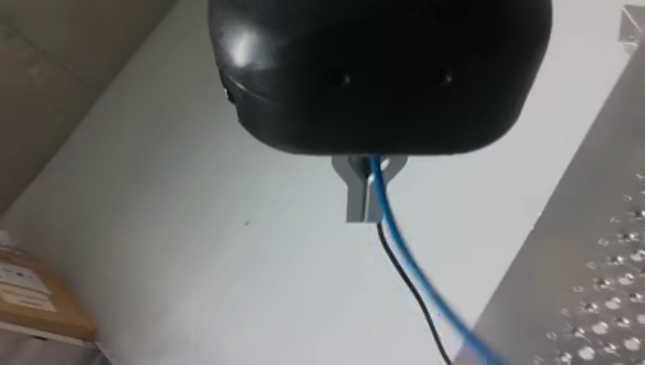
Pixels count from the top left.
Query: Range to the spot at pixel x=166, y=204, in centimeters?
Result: 160.2 cm or so.
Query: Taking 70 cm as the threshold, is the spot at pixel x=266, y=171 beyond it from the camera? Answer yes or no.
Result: yes
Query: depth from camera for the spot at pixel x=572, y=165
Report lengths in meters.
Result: Estimated at 0.379 m.
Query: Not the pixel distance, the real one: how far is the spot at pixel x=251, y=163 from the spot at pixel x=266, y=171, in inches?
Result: 3.0 in
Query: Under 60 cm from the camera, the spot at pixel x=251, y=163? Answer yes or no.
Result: no
